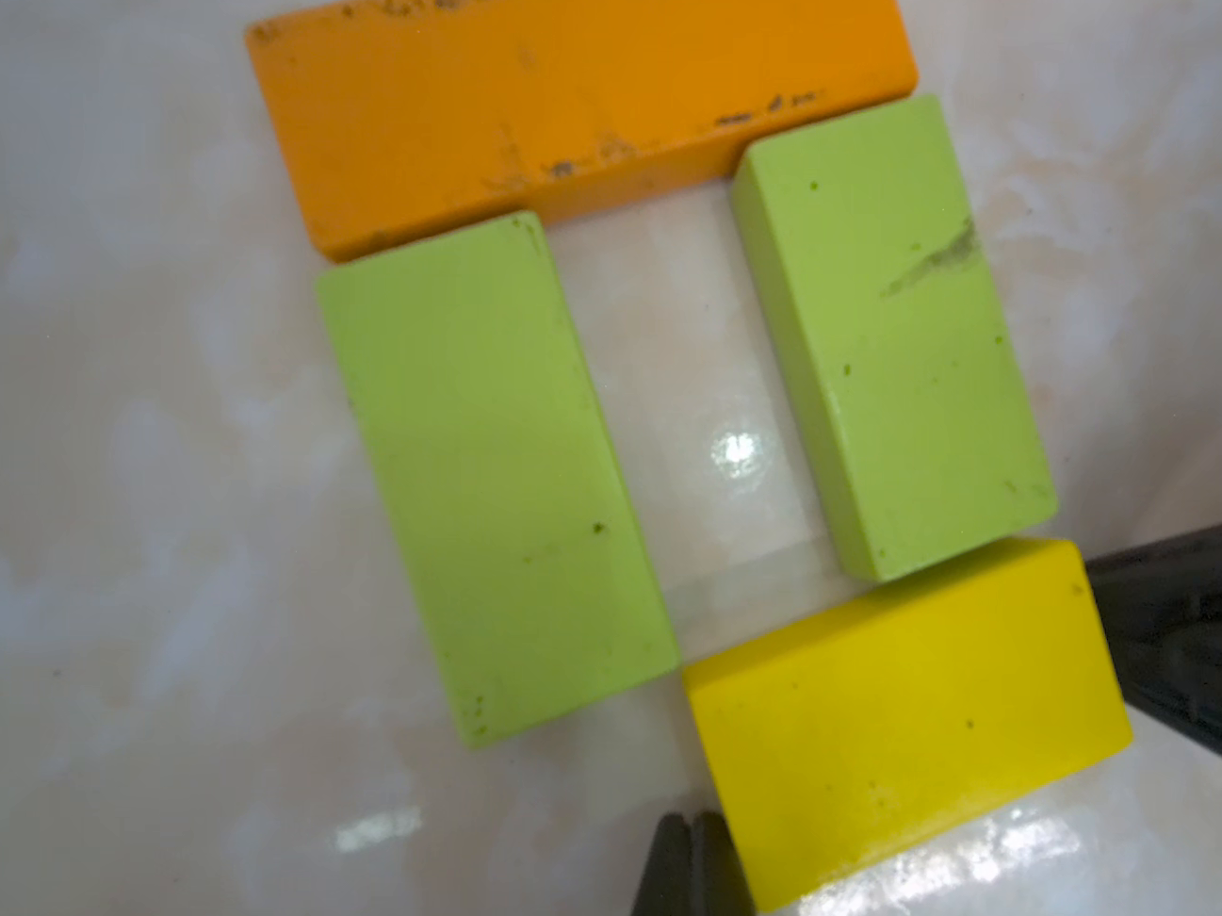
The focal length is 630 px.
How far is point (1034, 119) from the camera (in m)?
0.109
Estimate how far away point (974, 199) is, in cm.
10.7
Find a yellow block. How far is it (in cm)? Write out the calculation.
Location: (904, 717)
Opposite edges: (719, 792), (1103, 637)
Span in the image = √((1103 − 719)² + (792 − 637)²) = 414 px
Actual span ≈ 5.6 cm
Depth = focal length × actual span / span in the image = 630 × 5.6 / 414 = 8.5 cm
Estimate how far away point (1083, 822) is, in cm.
10.7
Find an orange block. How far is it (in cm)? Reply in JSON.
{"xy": [580, 90], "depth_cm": 8.4}
